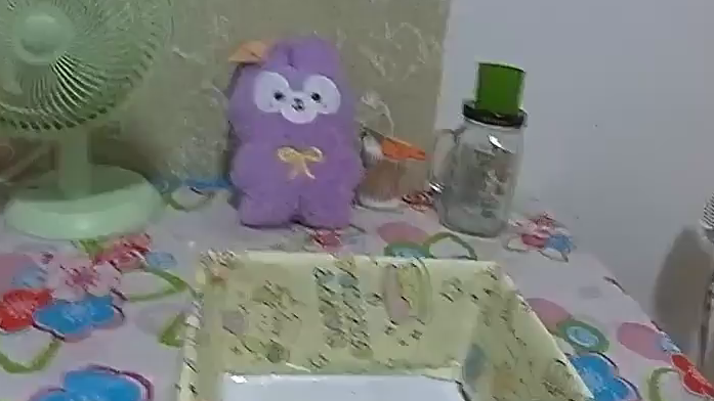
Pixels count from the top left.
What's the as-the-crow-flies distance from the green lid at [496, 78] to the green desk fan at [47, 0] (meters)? 0.442 m.
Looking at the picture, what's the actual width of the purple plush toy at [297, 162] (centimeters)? 13.3 cm.
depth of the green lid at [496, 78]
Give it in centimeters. 61.5 cm.
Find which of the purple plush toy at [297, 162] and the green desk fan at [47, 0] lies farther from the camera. The purple plush toy.
